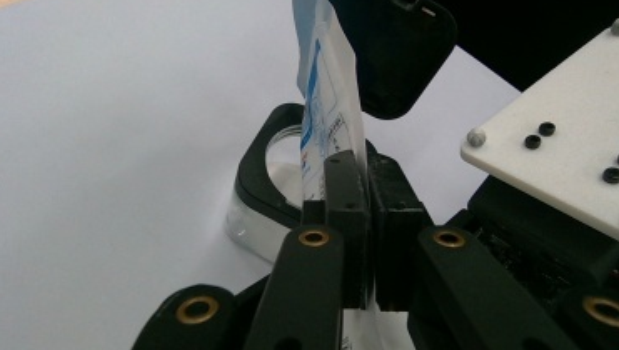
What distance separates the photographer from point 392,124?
361 mm

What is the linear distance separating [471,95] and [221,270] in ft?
1.136

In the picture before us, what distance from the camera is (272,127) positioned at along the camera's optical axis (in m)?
0.212

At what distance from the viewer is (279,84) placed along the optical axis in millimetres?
343

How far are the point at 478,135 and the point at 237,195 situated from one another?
124 millimetres

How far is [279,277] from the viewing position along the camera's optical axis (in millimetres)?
63

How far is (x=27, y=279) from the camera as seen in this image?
0.212 meters

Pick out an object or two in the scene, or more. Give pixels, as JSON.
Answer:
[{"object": "pouch", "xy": [331, 102]}]

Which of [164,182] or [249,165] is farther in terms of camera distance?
[164,182]

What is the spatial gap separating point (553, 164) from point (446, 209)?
213mm

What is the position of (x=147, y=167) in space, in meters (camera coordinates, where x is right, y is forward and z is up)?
(-0.117, 0.265, 0.005)

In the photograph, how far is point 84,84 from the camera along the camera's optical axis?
284 mm

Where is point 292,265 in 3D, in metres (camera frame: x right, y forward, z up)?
(-0.003, 0.066, -0.016)

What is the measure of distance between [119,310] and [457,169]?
0.309m

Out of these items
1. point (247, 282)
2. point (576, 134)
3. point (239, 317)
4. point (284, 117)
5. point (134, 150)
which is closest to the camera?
point (239, 317)

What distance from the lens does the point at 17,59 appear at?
279mm

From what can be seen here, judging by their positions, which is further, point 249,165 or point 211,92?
point 211,92

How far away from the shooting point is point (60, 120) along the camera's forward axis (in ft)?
0.867
